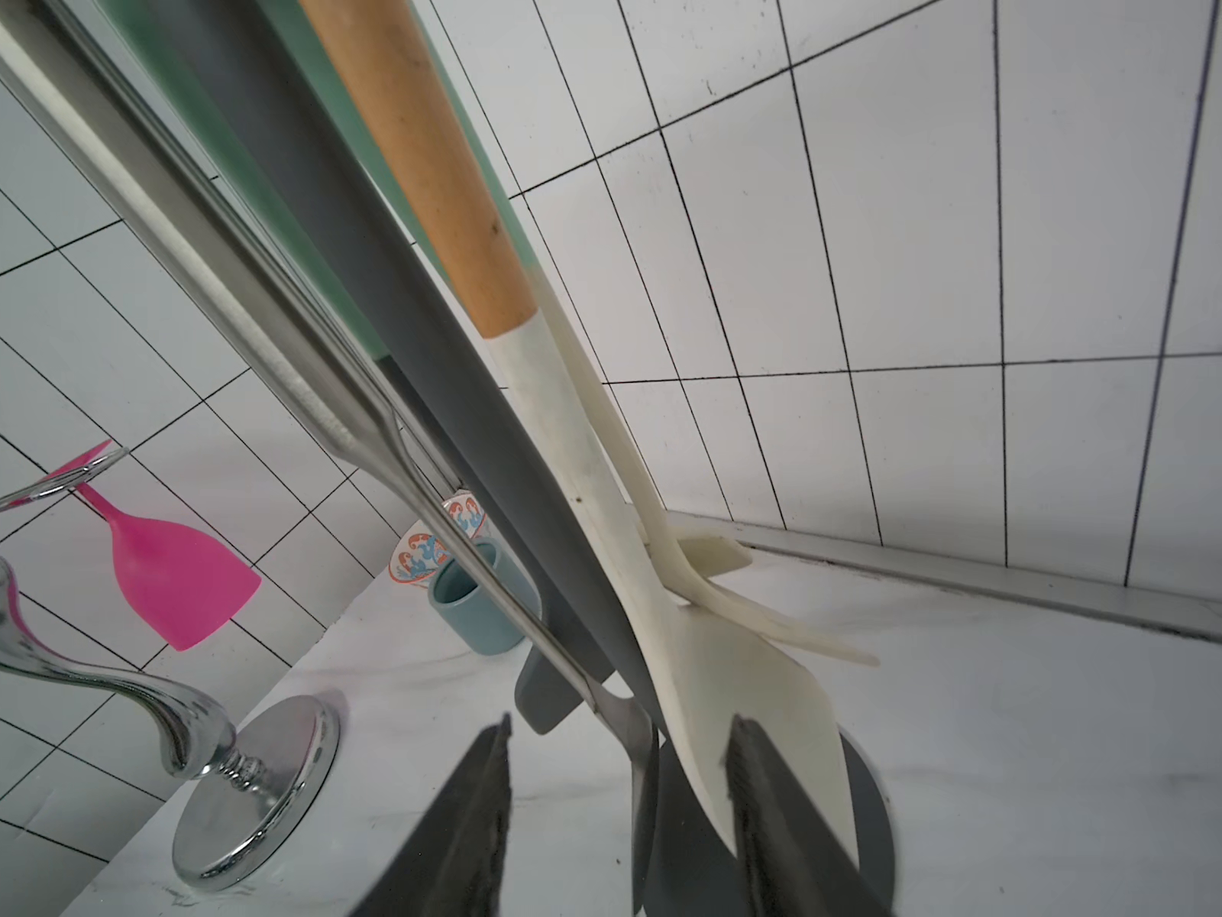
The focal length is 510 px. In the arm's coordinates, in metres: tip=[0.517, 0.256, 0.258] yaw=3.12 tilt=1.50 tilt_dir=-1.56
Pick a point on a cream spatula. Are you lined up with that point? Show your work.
Cream spatula: pixel (603, 493)
Where the gripper would land if lowered vertically: below the picture
Gap right in the picture ~ 0.001 m
Gap up in the picture ~ 0.060 m
Picture right, in the arm's axes = (cos(yaw), sin(yaw)) = (cos(3.12), sin(3.12)) = (-1.000, 0.022)
Picture up, in the arm's axes = (-sin(yaw), cos(yaw)) = (-0.022, -1.000)
Move = gap right * picture right + gap up * picture up = 0.001 * (-1.000, 0.022) + 0.060 * (-0.022, -1.000) = (-0.002, -0.060) m
Goal = tip + move = (0.517, 0.256) + (-0.002, -0.060) = (0.515, 0.196) m
Distance to move = sqrt((-0.002)**2 + (-0.060)**2) = 0.060 m
Lined up (within 0.02 m)? 0.060 >= 0.02, so no
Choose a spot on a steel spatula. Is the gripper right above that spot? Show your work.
Steel spatula: pixel (641, 761)
Where the gripper would land if lowered vertically: below the picture
Gap right in the picture ~ -0.044 m
Gap up in the picture ~ 0.079 m
Picture right, in the arm's axes = (cos(yaw), sin(yaw)) = (cos(3.12), sin(3.12)) = (-1.000, 0.022)
Picture up, in the arm's axes = (-sin(yaw), cos(yaw)) = (-0.022, -1.000)
Move = gap right * picture right + gap up * picture up = -0.044 * (-1.000, 0.022) + 0.079 * (-0.022, -1.000) = (0.042, -0.080) m
Goal = tip + move = (0.517, 0.256) + (0.042, -0.080) = (0.559, 0.176) m
Distance to move = sqrt(0.042**2 + (-0.080)**2) = 0.090 m
Lined up (within 0.02 m)? 0.090 >= 0.02, so no
